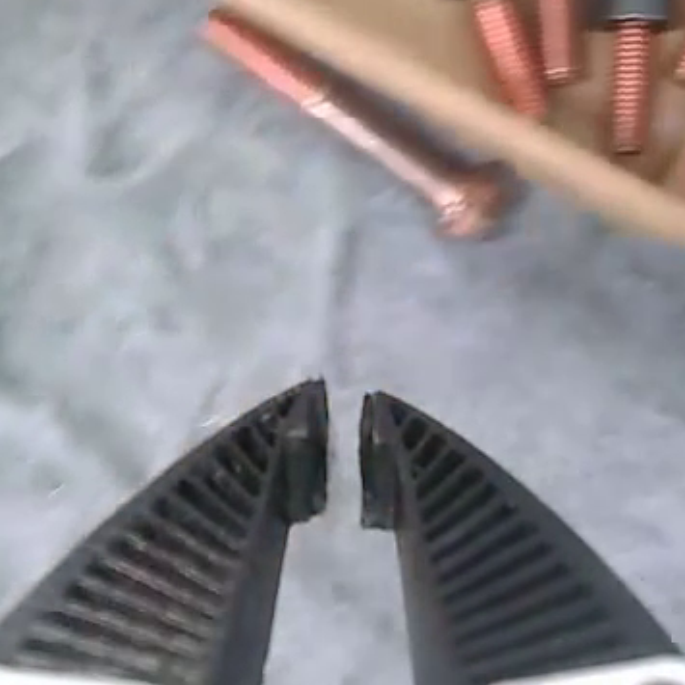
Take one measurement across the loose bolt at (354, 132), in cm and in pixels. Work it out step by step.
Actual size ~ 6.5 cm
Opposite edges: (253, 75), (503, 217)
Size in the image = sqrt((503 - 253)**2 + (217 - 75)**2) = 288 px
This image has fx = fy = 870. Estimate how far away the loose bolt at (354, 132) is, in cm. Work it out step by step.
Distance from the camera = focal length * actual size / size in the image = 870 * 6.5 / 288 = 19.6 cm
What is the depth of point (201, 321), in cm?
20.2
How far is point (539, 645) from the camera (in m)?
0.08
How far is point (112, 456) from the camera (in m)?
0.20
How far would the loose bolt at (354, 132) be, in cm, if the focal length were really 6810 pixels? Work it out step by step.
Distance from the camera = focal length * actual size / size in the image = 6810 * 6.5 / 288 = 153.7 cm
